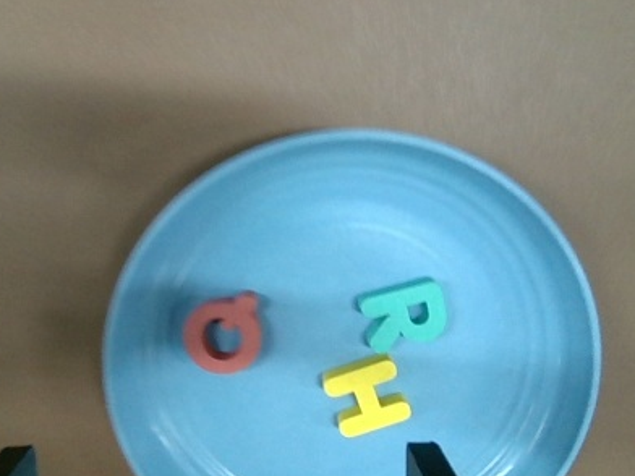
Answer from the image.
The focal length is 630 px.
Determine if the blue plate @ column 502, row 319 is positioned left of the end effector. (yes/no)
no
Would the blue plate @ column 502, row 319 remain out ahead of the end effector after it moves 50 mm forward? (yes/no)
yes
